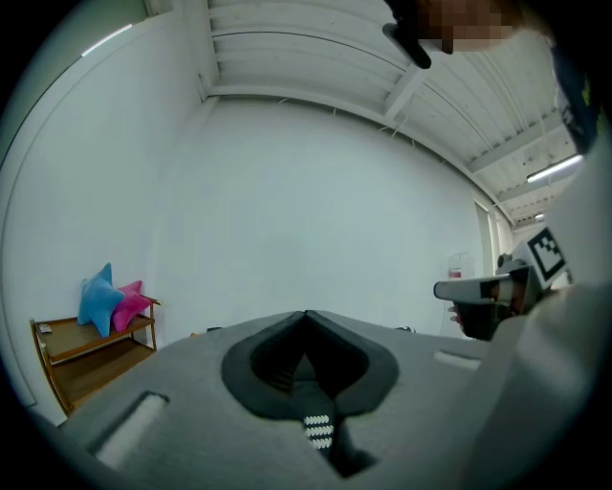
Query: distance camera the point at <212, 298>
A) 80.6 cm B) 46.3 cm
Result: A
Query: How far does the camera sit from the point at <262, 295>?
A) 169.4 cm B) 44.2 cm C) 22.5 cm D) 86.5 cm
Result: D
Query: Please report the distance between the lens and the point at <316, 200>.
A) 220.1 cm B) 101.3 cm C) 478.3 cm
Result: B
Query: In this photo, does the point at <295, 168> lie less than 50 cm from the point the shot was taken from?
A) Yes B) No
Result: B
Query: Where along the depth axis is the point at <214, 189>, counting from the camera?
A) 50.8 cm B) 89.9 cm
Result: B
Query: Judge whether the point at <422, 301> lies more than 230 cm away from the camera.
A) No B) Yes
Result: A
